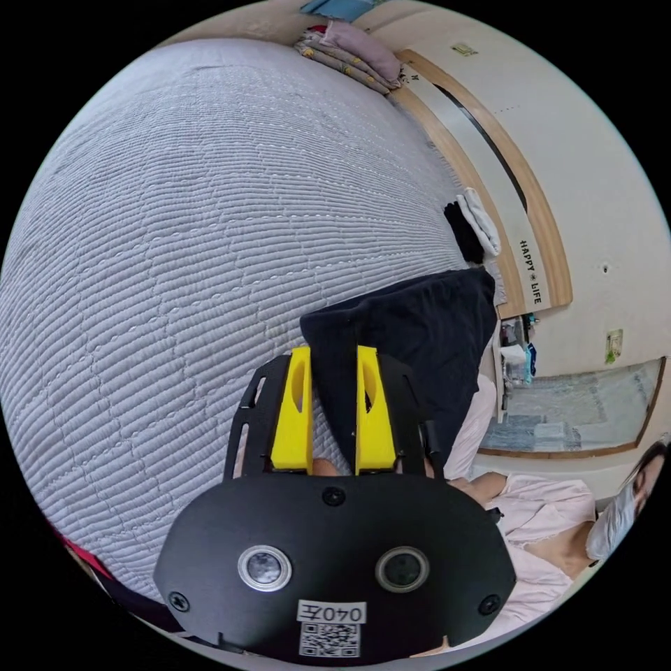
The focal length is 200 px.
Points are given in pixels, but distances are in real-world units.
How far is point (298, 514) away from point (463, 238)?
3.034 ft

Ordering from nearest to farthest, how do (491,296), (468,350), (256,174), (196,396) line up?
(196,396), (256,174), (468,350), (491,296)

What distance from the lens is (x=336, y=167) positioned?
0.273 m

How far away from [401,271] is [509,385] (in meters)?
1.154

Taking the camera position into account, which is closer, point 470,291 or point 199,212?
point 199,212

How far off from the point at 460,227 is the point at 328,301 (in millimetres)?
777

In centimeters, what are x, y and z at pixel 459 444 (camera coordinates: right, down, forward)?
(39.1, 33.2, 51.3)

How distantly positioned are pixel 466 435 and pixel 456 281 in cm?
47.9

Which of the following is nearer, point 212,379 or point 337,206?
point 212,379

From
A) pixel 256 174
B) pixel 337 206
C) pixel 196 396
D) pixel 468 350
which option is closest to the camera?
pixel 196 396

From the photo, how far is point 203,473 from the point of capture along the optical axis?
0.117 meters

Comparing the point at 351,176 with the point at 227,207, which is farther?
the point at 351,176

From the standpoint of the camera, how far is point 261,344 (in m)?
0.168

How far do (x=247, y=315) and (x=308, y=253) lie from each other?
10.5cm

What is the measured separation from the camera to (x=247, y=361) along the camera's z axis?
0.158m

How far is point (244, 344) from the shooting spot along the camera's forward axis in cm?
15.9

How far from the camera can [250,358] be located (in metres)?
0.161

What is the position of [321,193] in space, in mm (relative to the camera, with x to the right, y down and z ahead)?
(-25, -217, 241)

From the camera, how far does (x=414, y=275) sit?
0.361 metres

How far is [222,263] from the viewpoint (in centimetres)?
15.4

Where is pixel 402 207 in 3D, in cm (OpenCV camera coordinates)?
(15.4, -32.3, 39.6)

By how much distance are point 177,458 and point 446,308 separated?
442 millimetres

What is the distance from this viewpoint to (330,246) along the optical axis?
0.780 feet
